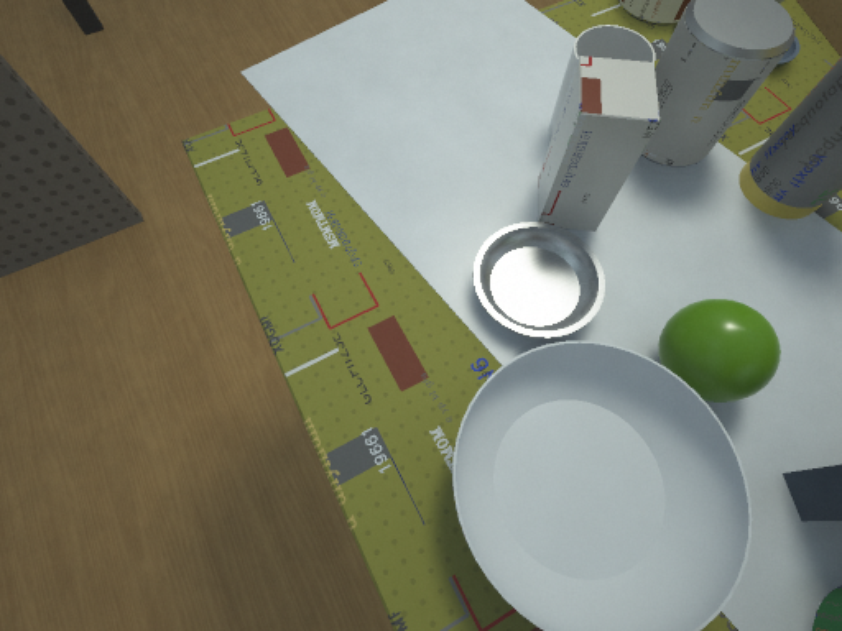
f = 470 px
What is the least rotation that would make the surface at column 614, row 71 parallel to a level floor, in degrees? 0°.
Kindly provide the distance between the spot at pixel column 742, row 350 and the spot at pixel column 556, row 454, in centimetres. 12.5 cm.
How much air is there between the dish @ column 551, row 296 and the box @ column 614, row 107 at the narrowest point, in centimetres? 0.9 cm.
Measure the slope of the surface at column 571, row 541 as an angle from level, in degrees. 0°.
